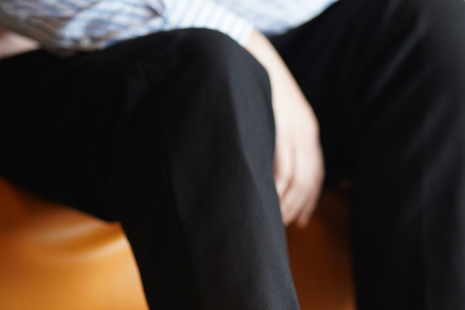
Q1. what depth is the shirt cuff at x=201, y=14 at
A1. 109.7 cm.

